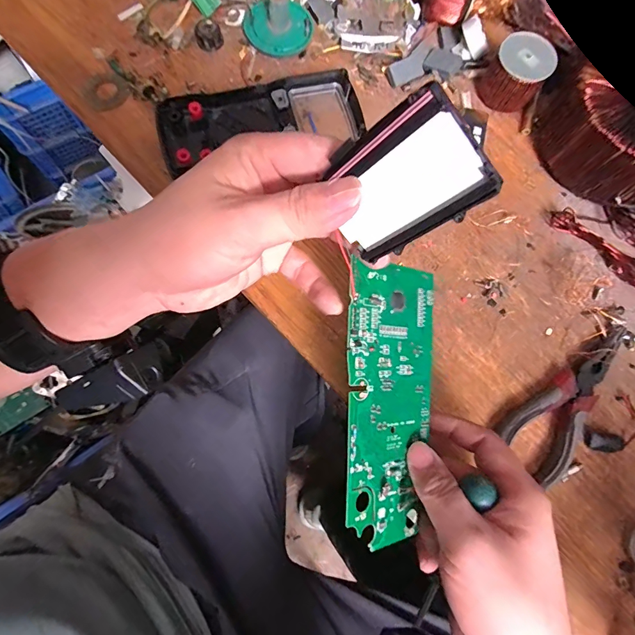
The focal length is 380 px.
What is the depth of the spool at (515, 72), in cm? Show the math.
Edge pixels: (545, 38), (487, 107)
Physical size ≈ 8.5 cm
Size in the image = √((545 − 487)² + (107 − 38)²) = 90 px
Depth = focal length × physical size / size in the image = 380 × 8.5 / 90 = 35.9 cm
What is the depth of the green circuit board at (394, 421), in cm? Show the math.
Edge pixels: (391, 264), (383, 548)
Physical size ≈ 17.1 cm
Size in the image = √((391 − 383)² + (548 − 264)²) = 284 px
Depth = focal length × physical size / size in the image = 380 × 17.1 / 284 = 22.9 cm
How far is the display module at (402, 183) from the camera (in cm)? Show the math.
Edge pixels: (341, 233), (479, 141)
Physical size ≈ 6.9 cm
Size in the image = √((479 − 341)² + (233 − 141)²) = 166 px
Depth = focal length × physical size / size in the image = 380 × 6.9 / 166 = 15.8 cm
